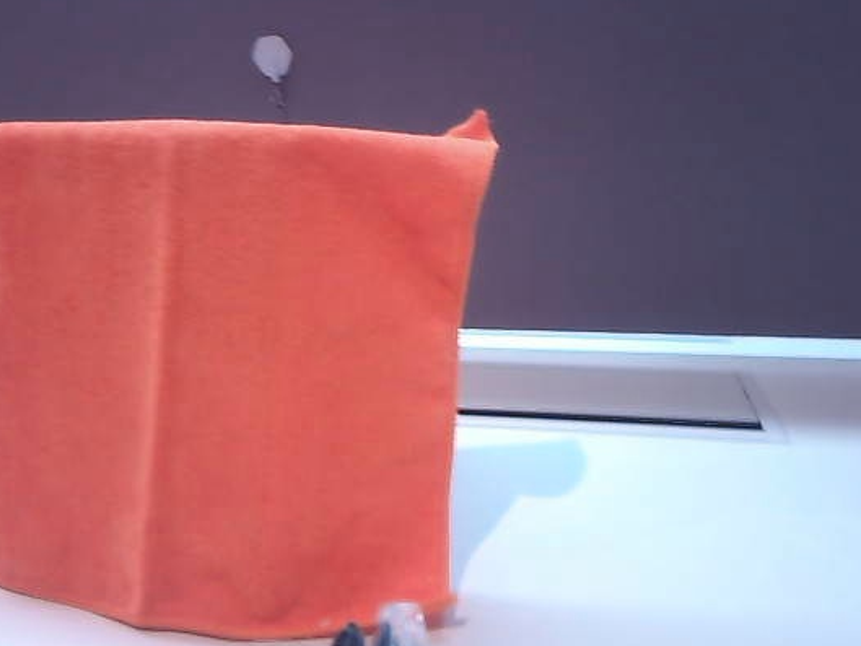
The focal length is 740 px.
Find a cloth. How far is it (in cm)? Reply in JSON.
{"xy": [205, 370], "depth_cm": 34.8}
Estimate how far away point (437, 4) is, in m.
0.560
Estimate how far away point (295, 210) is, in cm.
33.9
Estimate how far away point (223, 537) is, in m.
0.351
